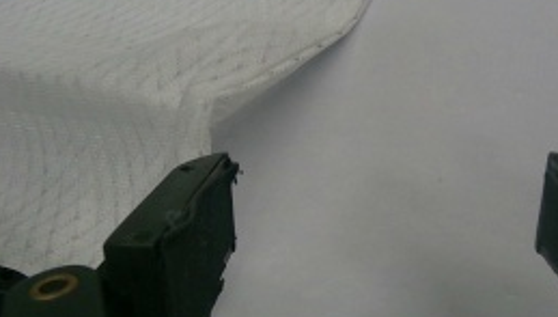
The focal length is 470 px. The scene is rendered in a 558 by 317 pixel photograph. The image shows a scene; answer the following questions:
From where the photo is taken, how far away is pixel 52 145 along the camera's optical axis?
184mm

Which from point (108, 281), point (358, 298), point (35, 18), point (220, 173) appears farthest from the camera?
point (35, 18)

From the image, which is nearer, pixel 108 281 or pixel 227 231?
pixel 108 281

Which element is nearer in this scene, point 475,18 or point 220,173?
point 220,173

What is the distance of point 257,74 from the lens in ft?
0.60

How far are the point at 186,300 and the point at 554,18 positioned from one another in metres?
0.17

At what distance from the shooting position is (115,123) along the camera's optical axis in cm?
18.4

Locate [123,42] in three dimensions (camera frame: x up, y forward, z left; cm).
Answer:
(4.8, 20.2, 6.2)

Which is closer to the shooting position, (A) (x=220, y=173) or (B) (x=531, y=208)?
(A) (x=220, y=173)

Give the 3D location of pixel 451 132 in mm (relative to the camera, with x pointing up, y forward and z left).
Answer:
(9, 158, -61)

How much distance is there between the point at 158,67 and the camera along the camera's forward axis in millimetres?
193

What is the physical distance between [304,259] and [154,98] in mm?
86

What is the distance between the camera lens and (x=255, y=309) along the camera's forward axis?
144 mm

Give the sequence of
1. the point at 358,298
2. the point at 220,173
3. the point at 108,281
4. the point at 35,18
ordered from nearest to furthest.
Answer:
the point at 108,281, the point at 220,173, the point at 358,298, the point at 35,18

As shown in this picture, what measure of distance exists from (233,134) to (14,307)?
4.37 inches

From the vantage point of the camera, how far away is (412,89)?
0.553ft

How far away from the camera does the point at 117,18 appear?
209 millimetres

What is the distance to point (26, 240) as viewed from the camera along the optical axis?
169 mm

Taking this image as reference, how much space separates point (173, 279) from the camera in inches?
2.85

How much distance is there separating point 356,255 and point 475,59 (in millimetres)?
88

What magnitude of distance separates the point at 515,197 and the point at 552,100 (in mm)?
41

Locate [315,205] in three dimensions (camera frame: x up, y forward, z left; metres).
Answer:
(-0.016, 0.156, -0.013)
